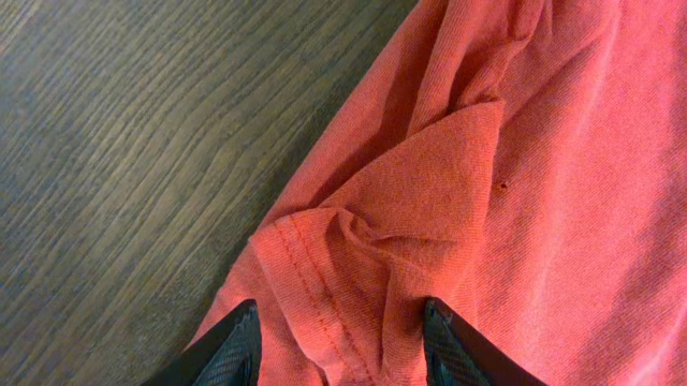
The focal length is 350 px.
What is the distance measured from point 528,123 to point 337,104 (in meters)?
0.067

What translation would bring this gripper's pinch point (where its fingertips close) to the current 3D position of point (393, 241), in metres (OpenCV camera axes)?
(0.016, -0.019, 0.013)

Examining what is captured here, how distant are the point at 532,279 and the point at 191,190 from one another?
0.125 meters

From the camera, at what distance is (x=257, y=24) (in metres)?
0.128

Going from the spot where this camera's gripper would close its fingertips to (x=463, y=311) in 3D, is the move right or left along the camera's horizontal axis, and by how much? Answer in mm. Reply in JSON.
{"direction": "right", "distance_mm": 41}

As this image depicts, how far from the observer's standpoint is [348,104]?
12.2cm

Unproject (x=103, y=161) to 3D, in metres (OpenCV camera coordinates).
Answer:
(-0.091, -0.012, 0.130)

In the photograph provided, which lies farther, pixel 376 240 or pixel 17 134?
pixel 17 134

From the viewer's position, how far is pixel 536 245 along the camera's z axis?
11.8cm

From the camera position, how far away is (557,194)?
0.119 m

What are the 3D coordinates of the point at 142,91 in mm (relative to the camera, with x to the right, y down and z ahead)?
(-76, -38, 130)

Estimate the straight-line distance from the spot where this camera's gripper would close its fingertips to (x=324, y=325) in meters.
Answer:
0.018

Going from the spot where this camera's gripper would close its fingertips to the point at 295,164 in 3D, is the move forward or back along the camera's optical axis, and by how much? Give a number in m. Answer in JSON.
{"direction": "forward", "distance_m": 0.032}

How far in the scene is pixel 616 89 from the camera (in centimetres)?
12.0

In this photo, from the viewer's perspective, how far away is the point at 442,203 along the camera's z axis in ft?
0.356

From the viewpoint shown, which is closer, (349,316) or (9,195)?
(349,316)

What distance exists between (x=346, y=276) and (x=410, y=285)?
2.1cm

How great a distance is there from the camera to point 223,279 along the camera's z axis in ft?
0.419

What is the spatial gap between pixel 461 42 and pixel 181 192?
0.368ft

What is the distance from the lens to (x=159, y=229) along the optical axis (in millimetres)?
129

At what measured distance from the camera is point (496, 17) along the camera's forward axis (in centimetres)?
12.0

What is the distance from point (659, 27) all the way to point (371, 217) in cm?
12.0

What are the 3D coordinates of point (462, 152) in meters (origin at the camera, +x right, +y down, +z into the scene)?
(0.038, -0.013, 0.112)

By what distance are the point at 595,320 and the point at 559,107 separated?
0.074 metres

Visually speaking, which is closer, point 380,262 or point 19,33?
point 380,262
